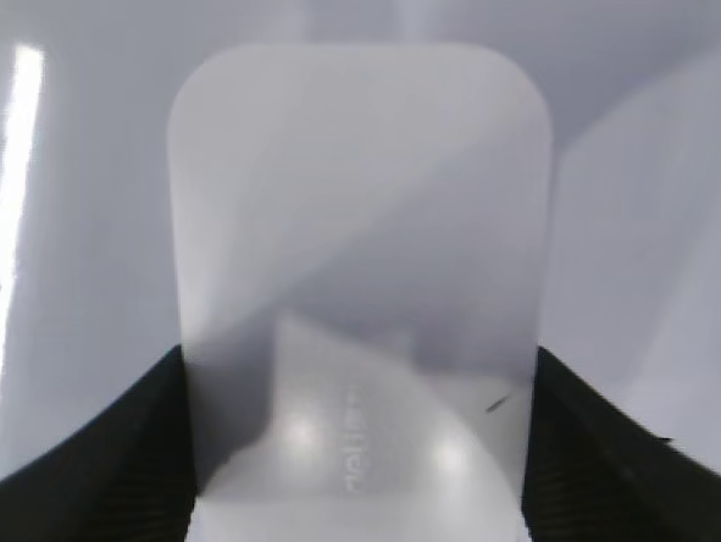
Prompt: I'd like to know which is nearer the camera: pixel [602, 125] or the eraser at [358, 230]. Format: JSON
Response: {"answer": "eraser at [358, 230]"}

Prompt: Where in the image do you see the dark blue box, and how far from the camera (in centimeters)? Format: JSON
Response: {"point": null, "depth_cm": null}

